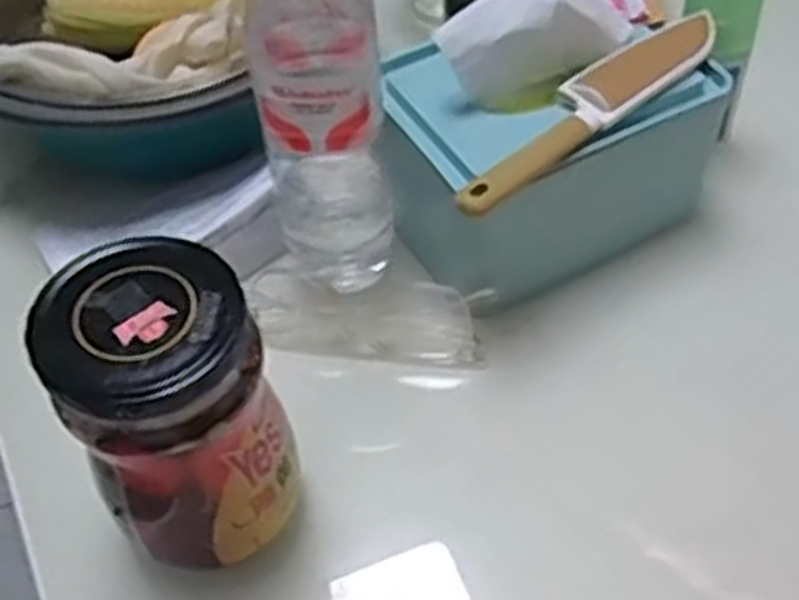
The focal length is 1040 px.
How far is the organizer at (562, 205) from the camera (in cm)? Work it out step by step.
Edge pixels: (381, 152), (714, 152)
True size ≈ 19.0 cm
Size in the image = 714 - 381 = 333 px
Depth = focal length · true size / size in the image = 1040 · 19.0 / 333 = 59.3 cm
